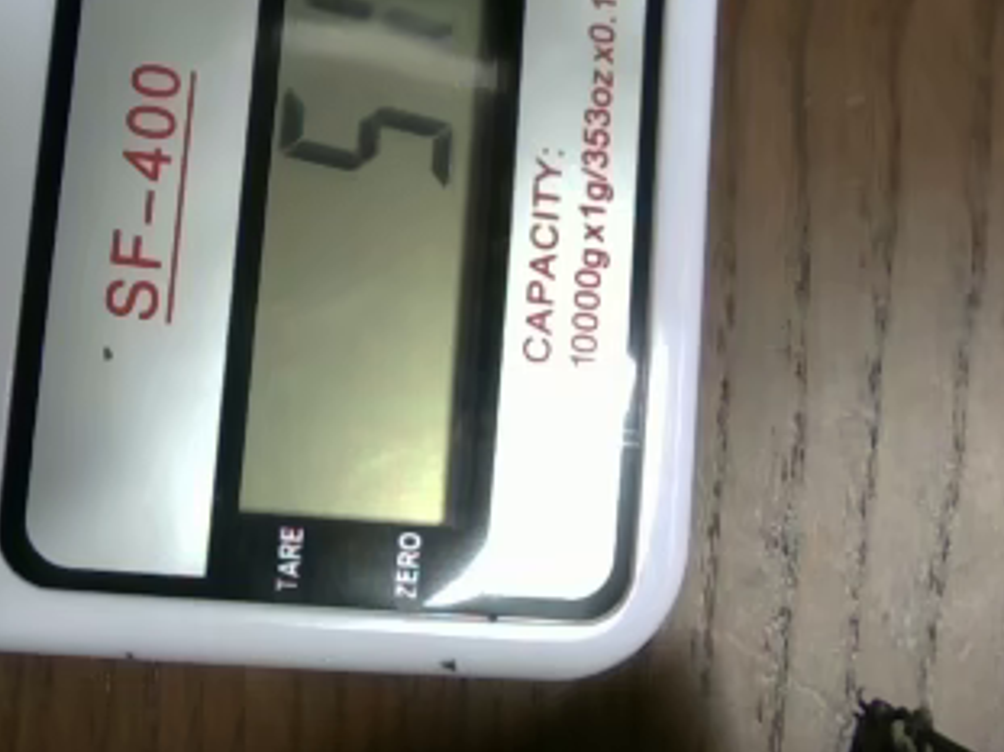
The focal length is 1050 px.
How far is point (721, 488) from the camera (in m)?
0.12
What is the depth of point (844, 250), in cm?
11.8
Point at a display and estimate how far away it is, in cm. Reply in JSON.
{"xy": [382, 66], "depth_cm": 9.7}
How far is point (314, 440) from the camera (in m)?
0.09
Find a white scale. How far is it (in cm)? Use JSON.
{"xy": [14, 217], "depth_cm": 9.0}
